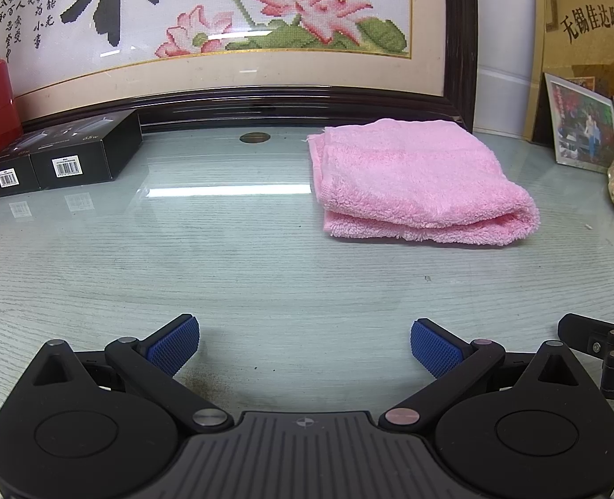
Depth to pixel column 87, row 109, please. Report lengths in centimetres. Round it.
around 35 centimetres

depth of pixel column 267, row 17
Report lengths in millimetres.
around 321 millimetres

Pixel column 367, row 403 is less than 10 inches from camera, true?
yes

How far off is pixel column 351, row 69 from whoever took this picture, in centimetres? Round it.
around 35 centimetres

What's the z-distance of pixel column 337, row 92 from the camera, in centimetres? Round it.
around 36 centimetres

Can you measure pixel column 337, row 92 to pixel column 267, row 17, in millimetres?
around 127 millimetres

